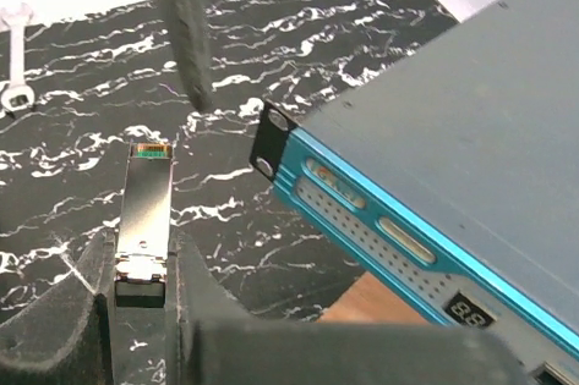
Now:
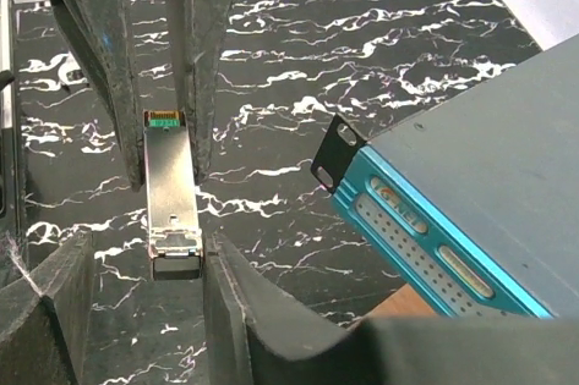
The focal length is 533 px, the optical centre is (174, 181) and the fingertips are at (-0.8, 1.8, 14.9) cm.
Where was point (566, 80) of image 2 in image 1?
[482, 48]
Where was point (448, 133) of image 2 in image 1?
[376, 108]
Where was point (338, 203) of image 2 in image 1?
[279, 190]
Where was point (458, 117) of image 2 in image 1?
[384, 92]
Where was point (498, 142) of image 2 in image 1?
[425, 111]
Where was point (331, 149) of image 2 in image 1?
[266, 138]
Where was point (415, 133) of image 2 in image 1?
[344, 111]
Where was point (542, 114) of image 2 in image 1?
[463, 81]
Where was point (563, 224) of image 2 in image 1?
[494, 182]
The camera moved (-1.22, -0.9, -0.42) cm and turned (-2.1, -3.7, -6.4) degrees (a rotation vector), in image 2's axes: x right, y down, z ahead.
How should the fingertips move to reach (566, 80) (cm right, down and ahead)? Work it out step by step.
In image 1: (482, 48)
Lens distortion: small
With the camera's turn undone = (482, 48) rotated by (2.1, 3.7, 6.4) degrees = (548, 60)
Disparity in y = 60 - 80 = -20 px
Pixels from centre = 60 - 181 = -121 px
Depth = (focal length * move down - pixels from centre * move ahead) / disparity = (533 * (-0.9) - (-121) * (-0.42)) / (-20) = (-479.7 - 50.82) / (-20) = -530.52 / (-20) = 26.5 cm
Right of the camera ~ 19.7 cm
Down from the camera ~ -5.1 cm
Offset = (right, down, depth) - fingertips = (19.7, -5.1, 26.5) - (-0.8, 1.8, 14.9) = (20.5, -6.9, 11.6) cm
Between the fingers? no
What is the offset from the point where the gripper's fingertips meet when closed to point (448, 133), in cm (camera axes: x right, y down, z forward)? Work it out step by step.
In image 1: (376, 108)
Lens distortion: small
With the camera's turn undone = (376, 108) rotated by (2.1, 3.7, 6.4) degrees = (426, 111)
Disparity in x = 426 - 448 = -22 px
Pixels from centre = 426 - 174 = 252 px
Depth = (focal length * move right - pixels from centre * move ahead) / disparity = (533 * (-1.22) - 252 * (-0.42)) / (-22) = (-650.26 - (-105.84)) / (-22) = -544.42 / (-22) = 24.7 cm
Right of the camera = (x - centre x) * depth / focal length = (448 - 174) * 24.7 / 533 = 12.7 cm
Down from the camera = (y - centre y) * depth / focal length = (133 - 181) * 24.7 / 533 = -2.2 cm
Offset = (right, down, depth) - fingertips = (12.7, -2.2, 24.7) - (-0.8, 1.8, 14.9) = (13.5, -4.0, 9.8) cm
Between the fingers? no
